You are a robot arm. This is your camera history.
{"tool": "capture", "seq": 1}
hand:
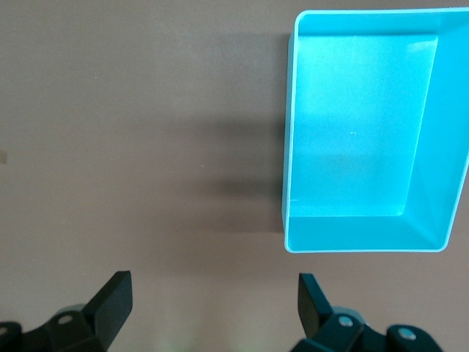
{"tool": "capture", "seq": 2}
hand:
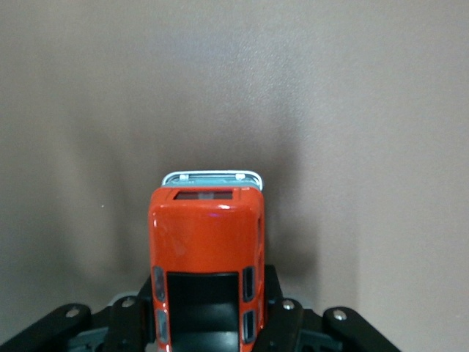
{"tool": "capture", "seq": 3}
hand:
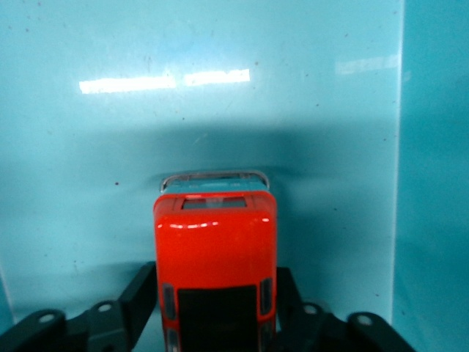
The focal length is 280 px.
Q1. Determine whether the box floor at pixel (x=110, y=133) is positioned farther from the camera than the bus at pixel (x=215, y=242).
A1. yes

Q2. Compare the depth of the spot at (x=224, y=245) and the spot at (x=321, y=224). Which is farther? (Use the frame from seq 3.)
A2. spot at (x=321, y=224)

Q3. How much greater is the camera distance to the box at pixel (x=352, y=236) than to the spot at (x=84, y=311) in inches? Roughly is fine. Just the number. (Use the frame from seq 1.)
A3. 13

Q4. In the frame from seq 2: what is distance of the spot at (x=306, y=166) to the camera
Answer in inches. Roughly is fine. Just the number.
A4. 6

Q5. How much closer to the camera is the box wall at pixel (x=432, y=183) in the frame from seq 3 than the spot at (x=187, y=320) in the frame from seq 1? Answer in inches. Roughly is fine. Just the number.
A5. 18

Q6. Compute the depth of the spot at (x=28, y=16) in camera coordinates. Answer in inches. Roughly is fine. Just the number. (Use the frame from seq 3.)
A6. 5

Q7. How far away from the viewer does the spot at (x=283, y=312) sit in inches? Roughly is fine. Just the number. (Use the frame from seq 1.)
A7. 23

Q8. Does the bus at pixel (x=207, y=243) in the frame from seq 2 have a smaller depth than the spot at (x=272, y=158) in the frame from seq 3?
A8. yes

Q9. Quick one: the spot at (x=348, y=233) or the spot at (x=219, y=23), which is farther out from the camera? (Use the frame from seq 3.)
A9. spot at (x=348, y=233)

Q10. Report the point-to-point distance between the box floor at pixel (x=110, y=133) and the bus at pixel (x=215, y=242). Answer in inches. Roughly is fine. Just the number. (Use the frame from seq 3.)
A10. 3

